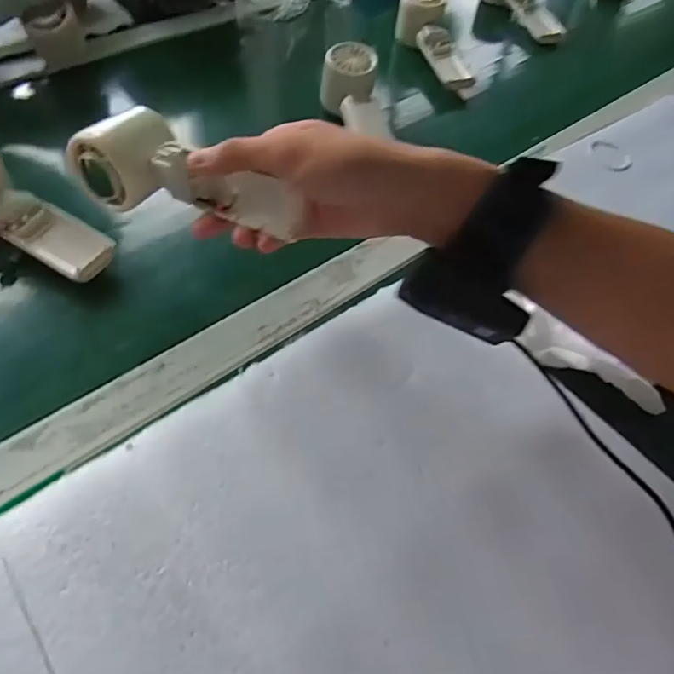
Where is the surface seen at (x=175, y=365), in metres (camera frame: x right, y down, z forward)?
(-0.117, 0.021, 0.365)

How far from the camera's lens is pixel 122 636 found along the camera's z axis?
245 millimetres

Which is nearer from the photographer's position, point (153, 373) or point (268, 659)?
point (268, 659)

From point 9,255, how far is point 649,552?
0.481 m

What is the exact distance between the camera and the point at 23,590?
24.9 cm

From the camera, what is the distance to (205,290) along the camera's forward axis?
0.416 metres

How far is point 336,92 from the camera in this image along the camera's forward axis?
0.529m

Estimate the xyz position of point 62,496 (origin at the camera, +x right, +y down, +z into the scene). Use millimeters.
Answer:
(-149, 86, 275)

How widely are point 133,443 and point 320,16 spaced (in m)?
0.826

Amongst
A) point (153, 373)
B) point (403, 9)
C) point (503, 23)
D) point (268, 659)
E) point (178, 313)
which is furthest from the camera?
point (503, 23)

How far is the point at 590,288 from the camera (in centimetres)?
28.4

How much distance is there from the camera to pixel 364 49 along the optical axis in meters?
0.533

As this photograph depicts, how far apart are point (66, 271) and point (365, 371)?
0.786 feet

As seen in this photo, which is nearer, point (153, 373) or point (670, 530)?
point (670, 530)

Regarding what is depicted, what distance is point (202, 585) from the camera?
261 mm

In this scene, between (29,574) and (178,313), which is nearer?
(29,574)

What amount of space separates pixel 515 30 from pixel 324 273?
59.1 centimetres

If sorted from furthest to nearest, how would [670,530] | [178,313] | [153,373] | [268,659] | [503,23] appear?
[503,23] → [178,313] → [153,373] → [670,530] → [268,659]

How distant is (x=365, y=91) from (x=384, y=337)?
296mm

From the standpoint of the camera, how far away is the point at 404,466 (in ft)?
1.013

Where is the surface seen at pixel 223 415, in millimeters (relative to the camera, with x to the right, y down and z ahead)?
(-70, 48, 315)

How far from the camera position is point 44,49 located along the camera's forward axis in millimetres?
561

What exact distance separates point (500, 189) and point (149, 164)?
222 millimetres
